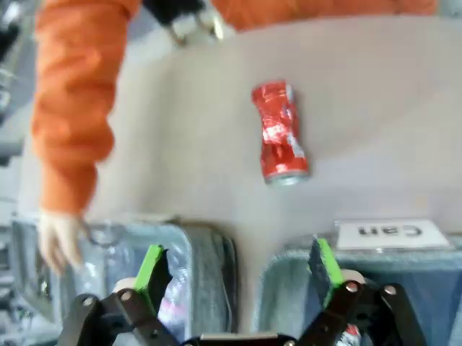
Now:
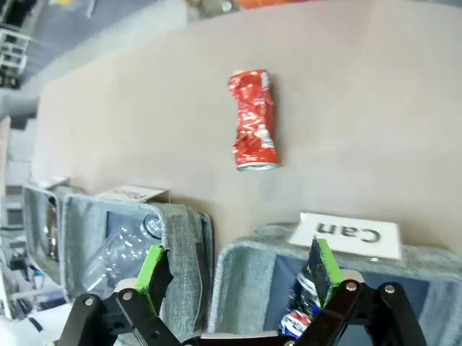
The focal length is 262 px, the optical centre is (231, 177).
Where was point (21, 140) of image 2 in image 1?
[4, 178]
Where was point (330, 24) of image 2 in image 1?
[341, 39]
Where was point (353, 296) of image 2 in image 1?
on the gripper
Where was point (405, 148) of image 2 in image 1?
[425, 148]
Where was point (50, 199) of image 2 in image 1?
hidden
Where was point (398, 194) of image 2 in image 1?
[425, 193]
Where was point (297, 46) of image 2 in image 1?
[311, 61]
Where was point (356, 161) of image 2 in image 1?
[382, 166]
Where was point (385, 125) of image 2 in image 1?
[404, 129]
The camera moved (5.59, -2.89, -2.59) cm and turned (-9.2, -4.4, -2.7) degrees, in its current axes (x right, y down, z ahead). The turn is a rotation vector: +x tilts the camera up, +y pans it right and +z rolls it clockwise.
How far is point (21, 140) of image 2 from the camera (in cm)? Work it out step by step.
In image 1: (4, 178)
Lens distortion: too large to triangulate
Depth ≈ 185.6 cm
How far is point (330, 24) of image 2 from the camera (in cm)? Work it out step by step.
In image 1: (341, 39)
Lens distortion: too large to triangulate
Depth ≈ 29.0 cm
